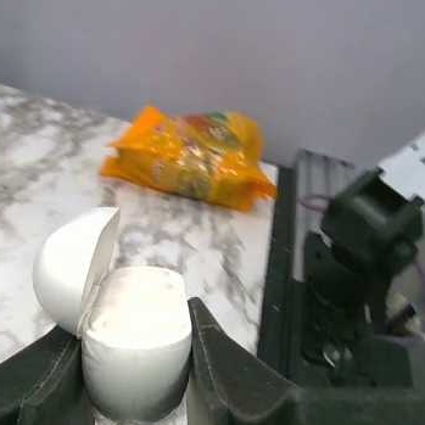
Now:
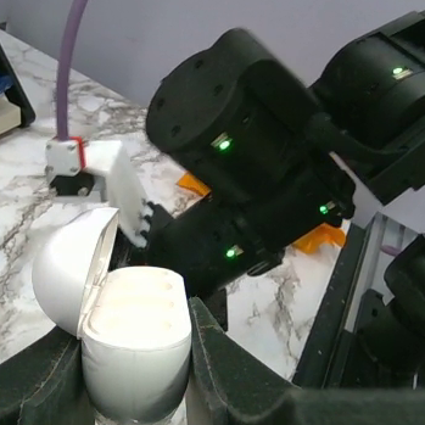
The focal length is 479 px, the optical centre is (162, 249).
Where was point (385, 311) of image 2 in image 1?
[328, 252]
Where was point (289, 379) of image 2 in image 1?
[253, 346]
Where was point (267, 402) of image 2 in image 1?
on the gripper
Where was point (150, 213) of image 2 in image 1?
hidden
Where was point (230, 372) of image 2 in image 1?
on the gripper
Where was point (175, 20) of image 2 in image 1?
out of view
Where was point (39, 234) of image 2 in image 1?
out of view
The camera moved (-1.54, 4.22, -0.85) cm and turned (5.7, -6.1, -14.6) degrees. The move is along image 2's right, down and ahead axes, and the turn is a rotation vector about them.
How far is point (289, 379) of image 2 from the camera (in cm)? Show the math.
Match in image 1: (253, 346)
Lens distortion: small
With the camera's turn undone = (253, 346) rotated by (-5.7, 6.1, 14.6) degrees = (275, 427)
Shift in y = 427 - 379 = 48 px
Pixels from centre = 427 - 249 = 178 px
Depth = (focal length * move down - pixels from centre * move ahead) / shift = (479 * 4.22 - 178 * (-0.85)) / 48 = (2021.38 - (-151.3)) / 48 = 2172.68 / 48 = 45.3 cm
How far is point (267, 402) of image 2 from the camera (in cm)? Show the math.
Match in image 1: it moves with the camera, so can't triangulate
Depth by eye ~ 7.2 cm
